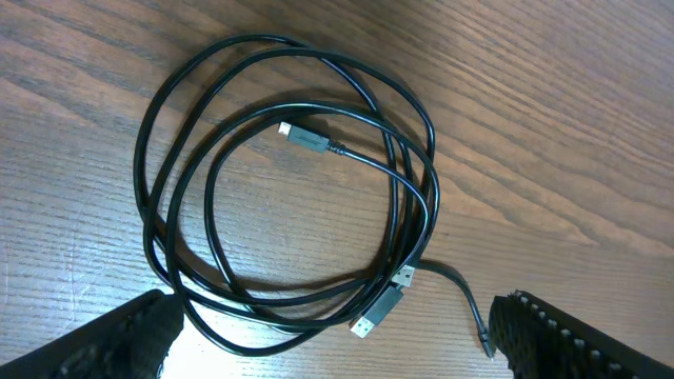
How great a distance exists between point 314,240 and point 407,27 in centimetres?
13.5

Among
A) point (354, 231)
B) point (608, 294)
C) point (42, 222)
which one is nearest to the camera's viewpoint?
point (42, 222)

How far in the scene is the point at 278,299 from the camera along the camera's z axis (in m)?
0.200

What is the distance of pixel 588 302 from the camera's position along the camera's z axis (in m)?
0.304

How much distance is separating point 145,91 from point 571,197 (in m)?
0.303

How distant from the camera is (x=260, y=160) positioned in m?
0.183

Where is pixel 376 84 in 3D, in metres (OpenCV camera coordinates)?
(0.021, -0.061, 0.198)

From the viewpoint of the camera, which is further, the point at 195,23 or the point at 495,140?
the point at 495,140

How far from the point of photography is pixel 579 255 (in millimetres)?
288

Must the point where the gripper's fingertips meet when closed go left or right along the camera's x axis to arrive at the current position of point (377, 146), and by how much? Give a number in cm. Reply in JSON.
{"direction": "right", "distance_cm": 2.4}

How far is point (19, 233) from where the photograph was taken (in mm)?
152

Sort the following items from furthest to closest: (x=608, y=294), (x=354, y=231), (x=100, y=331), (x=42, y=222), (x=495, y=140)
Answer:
1. (x=608, y=294)
2. (x=495, y=140)
3. (x=354, y=231)
4. (x=42, y=222)
5. (x=100, y=331)

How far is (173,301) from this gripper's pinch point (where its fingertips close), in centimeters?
4.8

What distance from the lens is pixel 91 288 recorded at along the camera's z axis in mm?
166

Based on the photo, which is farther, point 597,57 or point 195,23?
point 597,57

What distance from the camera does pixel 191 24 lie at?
160 millimetres

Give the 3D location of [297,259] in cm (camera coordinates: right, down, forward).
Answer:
(-2.5, 4.1, 20.1)

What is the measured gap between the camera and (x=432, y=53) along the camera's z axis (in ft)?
0.677

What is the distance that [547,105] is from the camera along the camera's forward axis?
0.246 m

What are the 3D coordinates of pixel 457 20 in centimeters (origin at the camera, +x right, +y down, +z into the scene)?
(7.2, -10.4, 20.8)

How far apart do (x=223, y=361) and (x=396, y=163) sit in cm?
15.5

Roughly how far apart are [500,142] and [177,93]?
204mm

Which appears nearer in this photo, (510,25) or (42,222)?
(42,222)

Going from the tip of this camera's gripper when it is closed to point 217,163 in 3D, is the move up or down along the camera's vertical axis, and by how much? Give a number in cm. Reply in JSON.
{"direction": "up", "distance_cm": 4.7}

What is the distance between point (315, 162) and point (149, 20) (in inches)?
4.08

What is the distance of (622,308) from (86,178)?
43.9cm

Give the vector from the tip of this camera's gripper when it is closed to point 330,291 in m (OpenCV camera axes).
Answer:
(-0.005, 0.027, 0.110)
